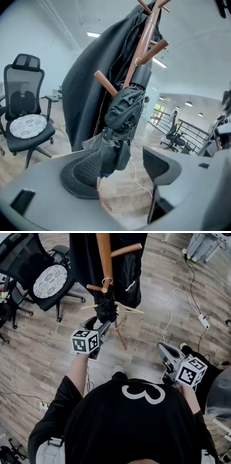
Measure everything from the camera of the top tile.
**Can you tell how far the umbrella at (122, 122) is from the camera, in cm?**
around 13.1 cm

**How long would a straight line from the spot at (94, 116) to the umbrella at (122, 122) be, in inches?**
around 5.1 in

